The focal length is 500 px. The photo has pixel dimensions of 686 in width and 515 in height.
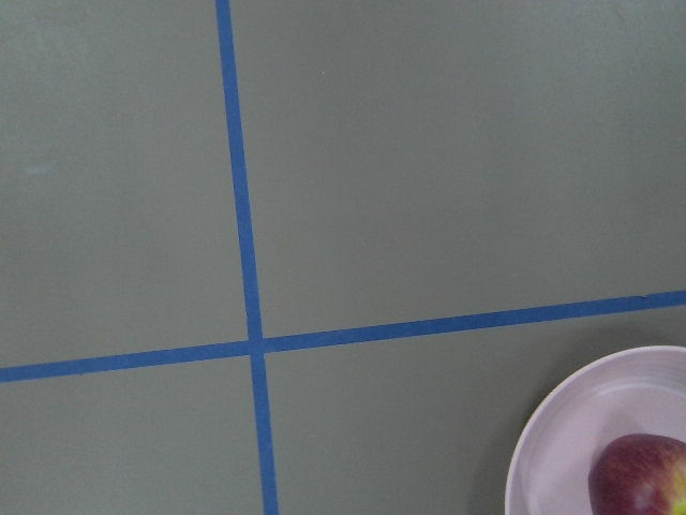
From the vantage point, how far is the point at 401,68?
1.154ft

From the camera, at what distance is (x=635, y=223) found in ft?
1.13

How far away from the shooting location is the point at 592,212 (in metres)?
0.34

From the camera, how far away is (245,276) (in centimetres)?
34.7

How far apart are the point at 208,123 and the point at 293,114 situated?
0.06m

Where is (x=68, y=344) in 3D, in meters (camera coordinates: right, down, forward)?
(-0.192, 0.060, 0.347)

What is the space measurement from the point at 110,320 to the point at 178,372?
6.0 cm

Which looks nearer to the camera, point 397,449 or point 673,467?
point 673,467

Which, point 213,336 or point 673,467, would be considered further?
point 213,336

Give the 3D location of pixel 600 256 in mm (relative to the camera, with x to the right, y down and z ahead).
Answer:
(178, -2, 344)

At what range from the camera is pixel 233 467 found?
0.34 metres

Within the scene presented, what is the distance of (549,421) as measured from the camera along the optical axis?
325 millimetres

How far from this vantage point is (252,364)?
0.34 m

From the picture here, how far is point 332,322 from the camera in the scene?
34.5cm

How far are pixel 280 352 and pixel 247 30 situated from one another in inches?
9.03

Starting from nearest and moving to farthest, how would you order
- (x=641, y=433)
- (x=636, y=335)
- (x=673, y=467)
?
(x=673, y=467)
(x=641, y=433)
(x=636, y=335)

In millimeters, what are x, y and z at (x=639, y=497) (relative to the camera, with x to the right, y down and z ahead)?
(162, 130, 270)

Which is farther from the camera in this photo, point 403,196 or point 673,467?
point 403,196

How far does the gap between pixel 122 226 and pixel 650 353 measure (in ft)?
1.19

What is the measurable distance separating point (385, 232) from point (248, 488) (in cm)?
20.0

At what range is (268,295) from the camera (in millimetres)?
347

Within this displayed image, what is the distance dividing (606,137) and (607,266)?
9.0cm

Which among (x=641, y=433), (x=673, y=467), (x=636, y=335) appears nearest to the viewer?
(x=673, y=467)
